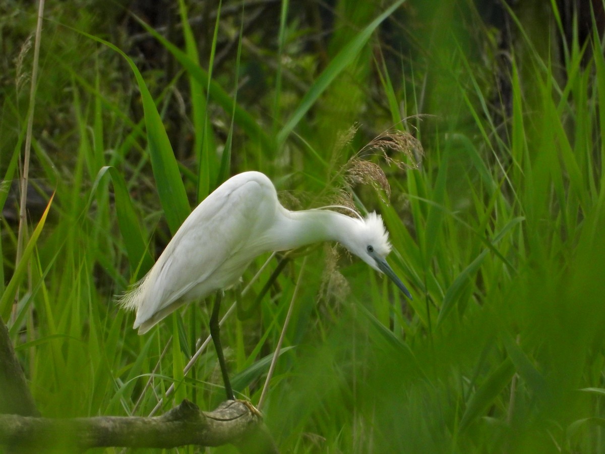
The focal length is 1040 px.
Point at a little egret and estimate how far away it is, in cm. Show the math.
Pixel: (238, 244)
Edge pixels: (120, 300), (378, 215)
Span in pixels = √((378 - 120)² + (300 - 215)²) = 272 px
Physical span ≈ 44.0 cm
Distance = focal length · physical span / span in pixels = 1040 · 44.0 / 272 = 168.2 cm
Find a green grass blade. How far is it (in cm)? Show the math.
Pixel: (158, 151)
Edge pixels: (105, 40), (183, 220)
Span in pixels = √((183 - 105)² + (220 - 40)²) = 196 px
Physical span ≈ 28.2 cm
Distance = focal length · physical span / span in pixels = 1040 · 28.2 / 196 = 149.6 cm
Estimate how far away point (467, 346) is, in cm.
70.7
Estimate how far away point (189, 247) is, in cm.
168.6
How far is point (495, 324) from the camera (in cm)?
71.4
